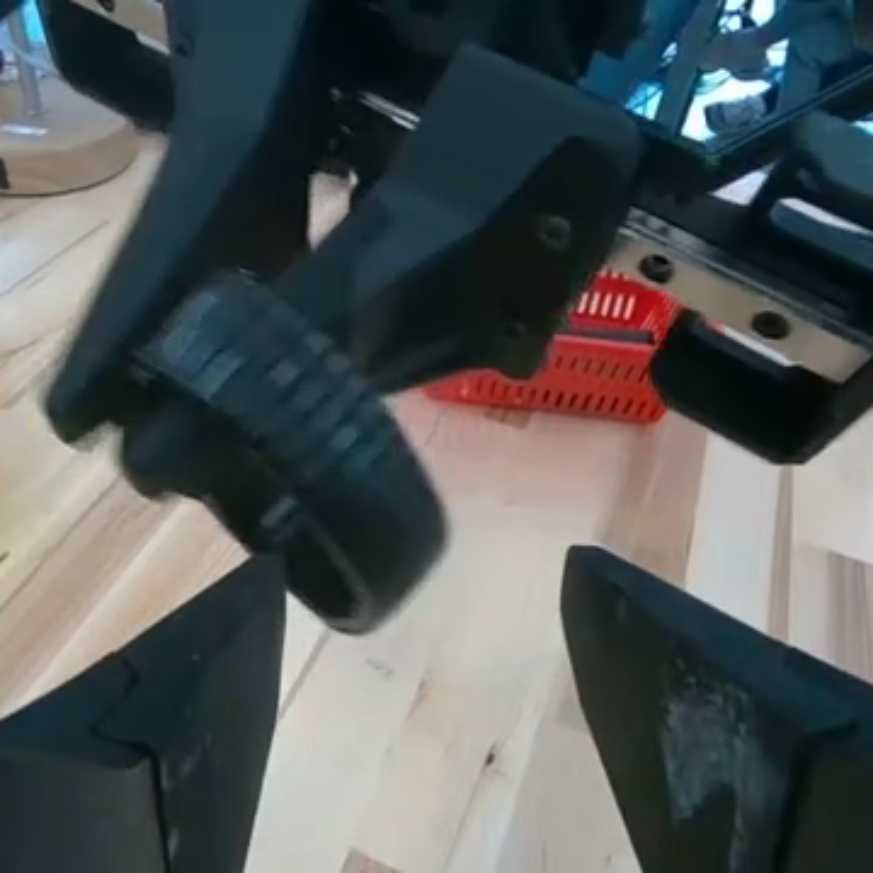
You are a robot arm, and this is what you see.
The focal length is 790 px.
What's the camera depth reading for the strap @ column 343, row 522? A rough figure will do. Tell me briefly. Roughly 10 cm from the viewpoint.
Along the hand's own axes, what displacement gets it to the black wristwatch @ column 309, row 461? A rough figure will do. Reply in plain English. Estimate: 2 cm to the left, 2 cm up and 0 cm back.
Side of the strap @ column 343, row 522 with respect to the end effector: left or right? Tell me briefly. Left.
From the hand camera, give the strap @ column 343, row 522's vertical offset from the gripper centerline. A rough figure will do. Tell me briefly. 1 cm up.
